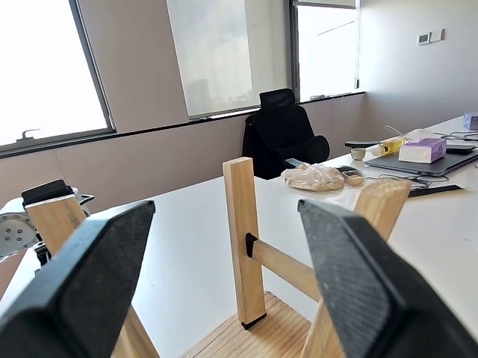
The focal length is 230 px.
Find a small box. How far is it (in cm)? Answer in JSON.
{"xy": [427, 151], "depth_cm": 72.9}
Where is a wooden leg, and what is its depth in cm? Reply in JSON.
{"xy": [237, 171], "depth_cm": 24.5}
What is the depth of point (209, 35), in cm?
154.3
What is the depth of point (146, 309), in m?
0.37
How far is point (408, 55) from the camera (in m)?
1.80
